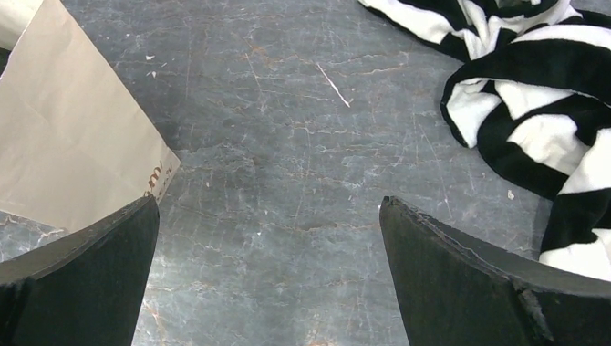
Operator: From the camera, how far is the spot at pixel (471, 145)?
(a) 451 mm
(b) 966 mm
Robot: (a)
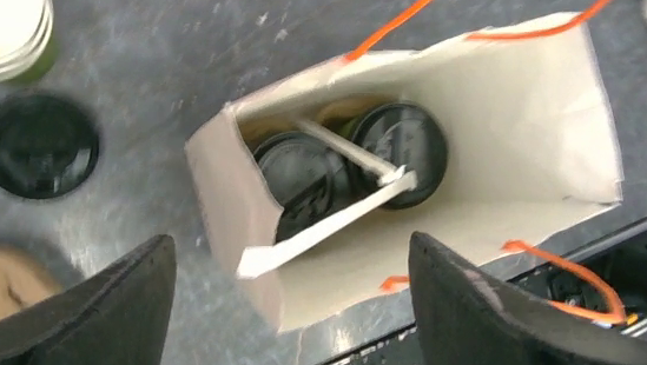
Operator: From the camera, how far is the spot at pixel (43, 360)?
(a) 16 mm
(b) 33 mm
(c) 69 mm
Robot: (c)
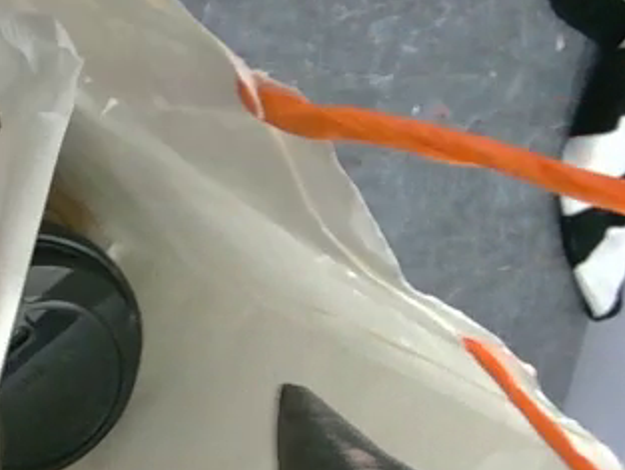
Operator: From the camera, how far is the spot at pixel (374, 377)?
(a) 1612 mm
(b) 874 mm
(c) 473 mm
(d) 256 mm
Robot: (d)
